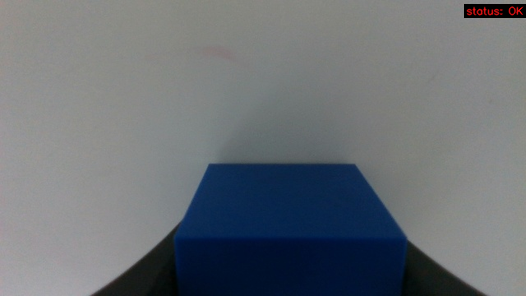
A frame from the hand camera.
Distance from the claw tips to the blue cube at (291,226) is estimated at 3 centimetres.
